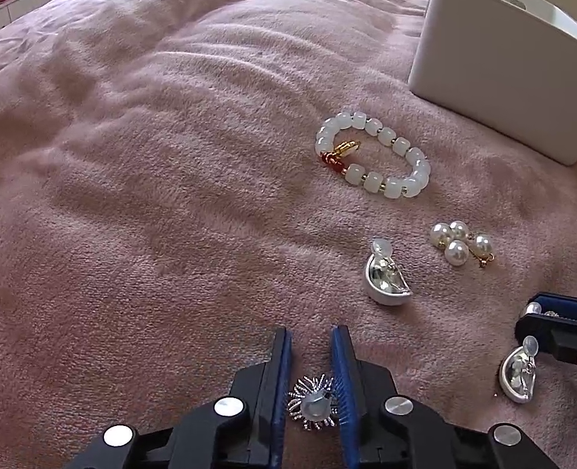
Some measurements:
depth of point [452, 71]: 21.9 cm.
point [125, 189] depth (from camera): 15.2 cm.
point-to-point distance point [306, 29]–point [173, 72]: 13.3 cm.
nearest pick (point [173, 72], point [94, 301]): Point [94, 301].
farther one between point [552, 111] and point [306, 29]: Point [306, 29].
camera range to point [391, 35]: 33.8 cm.
distance from point [391, 35] to point [125, 189]: 33.1 cm.
